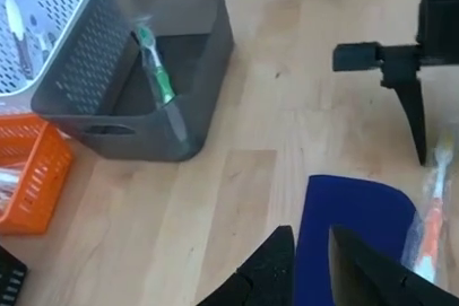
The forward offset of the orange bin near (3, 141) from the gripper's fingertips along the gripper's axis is 27 centimeters.
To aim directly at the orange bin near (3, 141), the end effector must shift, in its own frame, down.
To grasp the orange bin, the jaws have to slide left.
